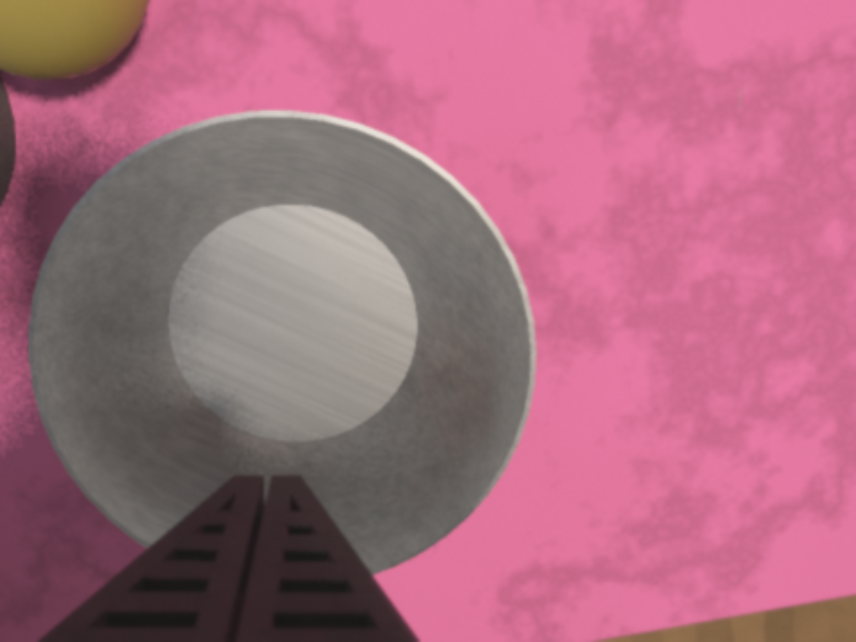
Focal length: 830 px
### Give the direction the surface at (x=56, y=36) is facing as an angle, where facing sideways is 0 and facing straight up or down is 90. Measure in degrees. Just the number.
42

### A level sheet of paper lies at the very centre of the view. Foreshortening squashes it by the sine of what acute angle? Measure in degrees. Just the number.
72

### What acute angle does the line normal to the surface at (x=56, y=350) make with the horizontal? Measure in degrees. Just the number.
28

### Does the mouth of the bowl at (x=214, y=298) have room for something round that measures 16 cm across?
no

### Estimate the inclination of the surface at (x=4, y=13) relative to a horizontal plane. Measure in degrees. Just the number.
27

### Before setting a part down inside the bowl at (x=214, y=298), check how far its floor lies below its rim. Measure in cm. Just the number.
3

